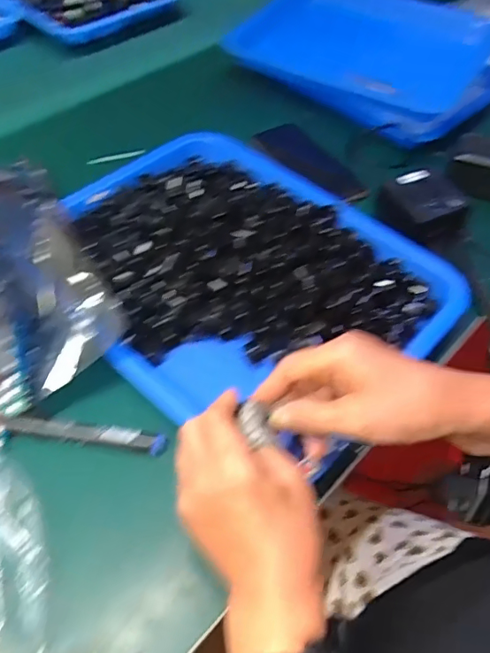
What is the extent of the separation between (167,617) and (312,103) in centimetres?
60.9

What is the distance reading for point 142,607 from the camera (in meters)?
0.36

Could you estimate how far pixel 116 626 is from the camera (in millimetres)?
352

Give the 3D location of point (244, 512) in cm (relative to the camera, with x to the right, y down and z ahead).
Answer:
(0.0, 10.3, 28.7)

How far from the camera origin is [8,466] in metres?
0.39

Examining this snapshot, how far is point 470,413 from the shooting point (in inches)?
12.37

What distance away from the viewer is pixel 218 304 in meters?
0.47

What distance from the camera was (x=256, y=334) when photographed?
1.526 feet

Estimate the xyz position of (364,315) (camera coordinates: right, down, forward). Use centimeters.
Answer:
(11.1, -1.0, 47.8)

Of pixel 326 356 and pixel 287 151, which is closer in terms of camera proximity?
pixel 326 356

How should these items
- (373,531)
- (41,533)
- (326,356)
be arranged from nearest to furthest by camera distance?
(326,356)
(41,533)
(373,531)

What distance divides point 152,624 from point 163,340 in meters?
0.22

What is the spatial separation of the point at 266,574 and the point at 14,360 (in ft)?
0.95

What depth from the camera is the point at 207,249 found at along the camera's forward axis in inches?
19.12

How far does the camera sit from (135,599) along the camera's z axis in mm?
364

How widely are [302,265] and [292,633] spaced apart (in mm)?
313

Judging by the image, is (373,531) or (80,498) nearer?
(80,498)

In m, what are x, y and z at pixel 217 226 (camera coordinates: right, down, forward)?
(-0.027, -0.096, 0.496)

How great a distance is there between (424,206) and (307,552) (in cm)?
38.8

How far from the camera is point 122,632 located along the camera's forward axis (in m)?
0.35

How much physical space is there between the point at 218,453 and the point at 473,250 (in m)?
0.40

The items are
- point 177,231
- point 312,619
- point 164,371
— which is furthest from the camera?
point 177,231

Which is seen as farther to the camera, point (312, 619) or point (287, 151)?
point (287, 151)
